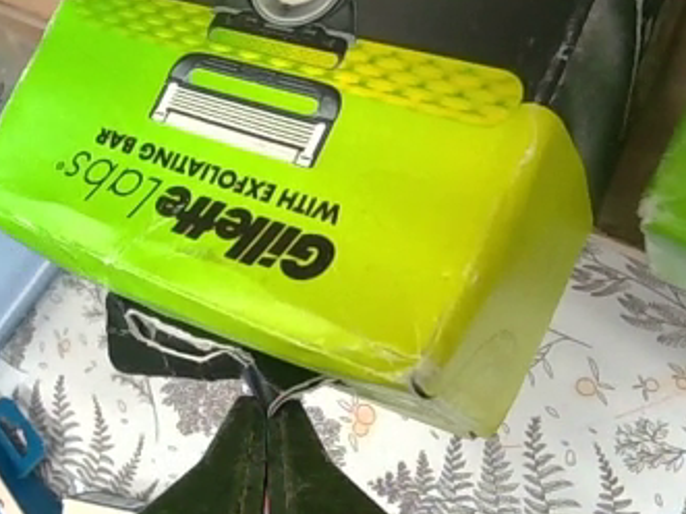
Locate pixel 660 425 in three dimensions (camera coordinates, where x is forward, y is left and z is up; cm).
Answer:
(36.6, -14.0, -7.5)

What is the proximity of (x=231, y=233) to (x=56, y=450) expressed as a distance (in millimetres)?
409

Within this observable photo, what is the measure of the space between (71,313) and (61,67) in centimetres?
37.5

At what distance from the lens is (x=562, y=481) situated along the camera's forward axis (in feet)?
1.23

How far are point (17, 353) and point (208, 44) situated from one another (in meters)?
0.42

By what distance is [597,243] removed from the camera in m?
0.39

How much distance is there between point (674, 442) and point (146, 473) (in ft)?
0.92

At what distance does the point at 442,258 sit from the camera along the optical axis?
116 millimetres

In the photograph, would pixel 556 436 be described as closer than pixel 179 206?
No

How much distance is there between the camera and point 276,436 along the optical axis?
4.65 inches

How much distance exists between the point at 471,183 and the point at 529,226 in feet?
0.04

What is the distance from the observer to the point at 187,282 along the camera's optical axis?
12.8cm

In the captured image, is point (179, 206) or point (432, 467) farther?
point (432, 467)

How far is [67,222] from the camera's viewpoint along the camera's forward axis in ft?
0.46

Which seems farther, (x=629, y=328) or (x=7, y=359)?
(x=7, y=359)

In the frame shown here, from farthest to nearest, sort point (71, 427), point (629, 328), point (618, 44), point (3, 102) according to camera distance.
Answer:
point (3, 102)
point (71, 427)
point (629, 328)
point (618, 44)

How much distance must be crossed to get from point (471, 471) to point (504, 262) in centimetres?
29.4

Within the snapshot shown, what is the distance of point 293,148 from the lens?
0.428ft

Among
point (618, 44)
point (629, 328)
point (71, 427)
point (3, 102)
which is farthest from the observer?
point (3, 102)

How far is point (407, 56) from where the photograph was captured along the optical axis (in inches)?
5.09

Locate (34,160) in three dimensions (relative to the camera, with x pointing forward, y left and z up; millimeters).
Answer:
(145, 56, 18)

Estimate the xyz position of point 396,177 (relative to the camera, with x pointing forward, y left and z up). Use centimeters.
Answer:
(12.3, -0.8, 1.2)

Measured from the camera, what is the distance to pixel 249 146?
0.437 feet
